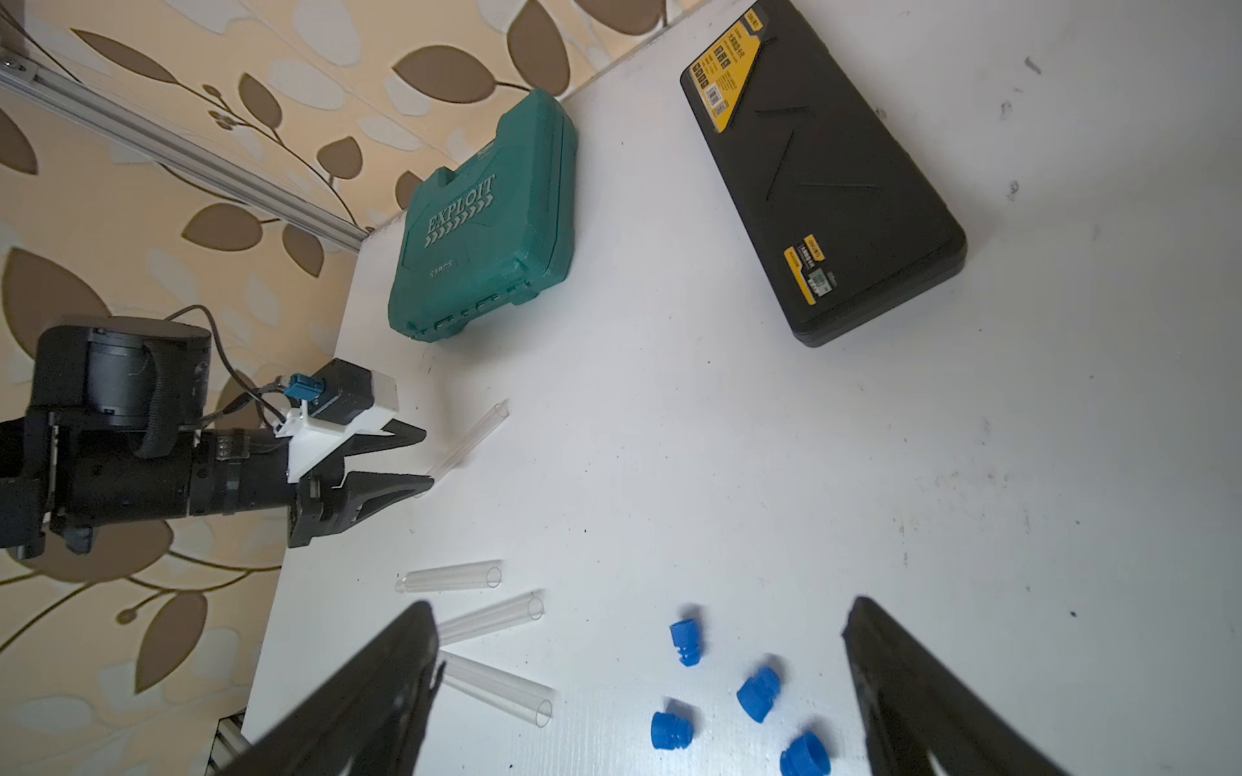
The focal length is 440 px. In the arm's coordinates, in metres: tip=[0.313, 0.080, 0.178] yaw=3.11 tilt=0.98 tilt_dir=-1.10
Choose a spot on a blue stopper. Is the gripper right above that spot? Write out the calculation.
Blue stopper: at (757, 696)
Spot straight below the gripper: (824, 586)
Error right in the image ≈ -0.036 m
Error up in the image ≈ -0.049 m
Image right, in the arm's axes = (cos(yaw), sin(yaw)) = (cos(3.11), sin(3.11)) = (-1.000, 0.032)
Image up, in the arm's axes = (-sin(yaw), cos(yaw)) = (-0.032, -1.000)
Move = error right × image right + error up × image up = -0.036 × (-1.000, 0.032) + (-0.049) × (-0.032, -1.000) = (0.038, 0.048) m
New position = tip + move = (0.313, 0.080) + (0.038, 0.048) = (0.351, 0.128) m
Distance to move = √(0.038² + 0.048²) = 0.061 m
Lined up (within 0.02 m)? 0.061 ≥ 0.02, so no
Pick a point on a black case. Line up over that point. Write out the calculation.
Black case: at (817, 171)
Spot straight below the gripper: (824, 586)
Error right in the image ≈ 0.032 m
Error up in the image ≈ 0.213 m
Image right, in the arm's axes = (cos(yaw), sin(yaw)) = (cos(3.11), sin(3.11)) = (-1.000, 0.032)
Image up, in the arm's axes = (-sin(yaw), cos(yaw)) = (-0.032, -1.000)
Move = error right × image right + error up × image up = 0.032 × (-1.000, 0.032) + 0.213 × (-0.032, -1.000) = (-0.039, -0.212) m
New position = tip + move = (0.313, 0.080) + (-0.039, -0.212) = (0.274, -0.132) m
Distance to move = √((-0.039)² + (-0.212)²) = 0.216 m
Lined up before moving (within 0.02 m)? 0.216 ≥ 0.02, so no
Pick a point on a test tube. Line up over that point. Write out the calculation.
Test tube: at (511, 693)
Spot straight below the gripper: (824, 586)
Error right in the image ≈ -0.233 m
Error up in the image ≈ -0.080 m
Image right, in the arm's axes = (cos(yaw), sin(yaw)) = (cos(3.11), sin(3.11)) = (-1.000, 0.032)
Image up, in the arm's axes = (-sin(yaw), cos(yaw)) = (-0.032, -1.000)
Move = error right × image right + error up × image up = -0.233 × (-1.000, 0.032) + (-0.080) × (-0.032, -1.000) = (0.236, 0.073) m
New position = tip + move = (0.313, 0.080) + (0.236, 0.073) = (0.549, 0.153) m
Distance to move = √(0.236² + 0.073²) = 0.247 m
Lined up before moving (within 0.02 m)? 0.247 ≥ 0.02, so no
